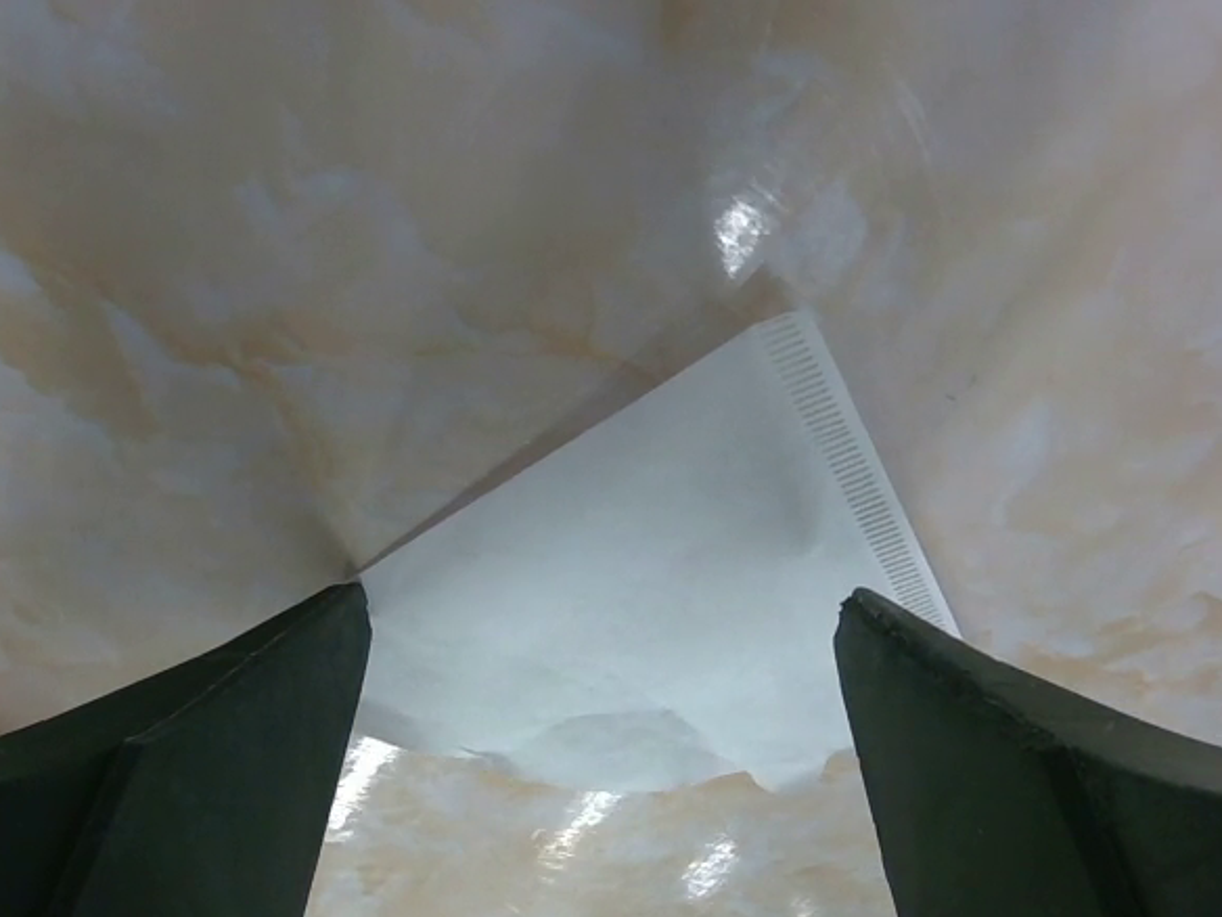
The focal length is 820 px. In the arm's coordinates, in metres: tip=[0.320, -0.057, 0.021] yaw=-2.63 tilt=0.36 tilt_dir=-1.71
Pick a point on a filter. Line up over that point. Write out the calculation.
Filter: pixel (614, 627)
Spot straight below the gripper: (588, 586)
Gap right in the picture ~ 0.005 m
Gap up in the picture ~ -0.012 m
Picture right, in the arm's axes = (cos(yaw), sin(yaw)) = (cos(-2.63), sin(-2.63)) = (-0.872, -0.490)
Picture up, in the arm's axes = (-sin(yaw), cos(yaw)) = (0.490, -0.872)
Move = gap right * picture right + gap up * picture up = 0.005 * (-0.872, -0.490) + (-0.012) * (0.490, -0.872) = (-0.010, 0.008) m
Target = tip + move = (0.320, -0.057) + (-0.010, 0.008) = (0.310, -0.049) m
Distance to move = sqrt((-0.010)**2 + 0.008**2) = 0.013 m
Lined up already (within 0.02 m)? 0.013 < 0.02, so yes
